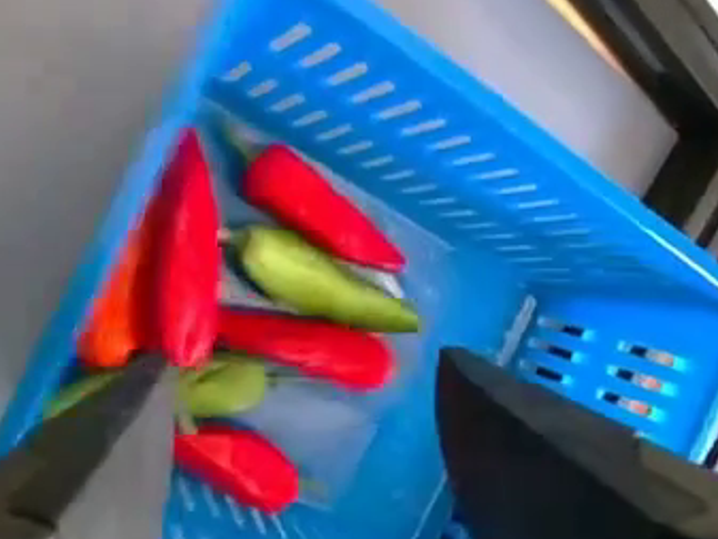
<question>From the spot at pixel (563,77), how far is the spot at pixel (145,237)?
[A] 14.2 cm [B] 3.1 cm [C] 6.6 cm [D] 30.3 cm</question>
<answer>A</answer>
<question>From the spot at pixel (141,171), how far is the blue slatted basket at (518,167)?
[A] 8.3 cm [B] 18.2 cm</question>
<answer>A</answer>
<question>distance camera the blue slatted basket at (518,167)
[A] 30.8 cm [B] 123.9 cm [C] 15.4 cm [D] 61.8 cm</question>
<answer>C</answer>
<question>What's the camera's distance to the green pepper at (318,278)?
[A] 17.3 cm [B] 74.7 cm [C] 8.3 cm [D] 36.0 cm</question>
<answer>A</answer>
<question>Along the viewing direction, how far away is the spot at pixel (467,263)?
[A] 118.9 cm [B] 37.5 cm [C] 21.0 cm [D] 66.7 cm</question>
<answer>C</answer>
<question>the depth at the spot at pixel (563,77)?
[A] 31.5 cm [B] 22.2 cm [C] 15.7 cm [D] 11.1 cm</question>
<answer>B</answer>
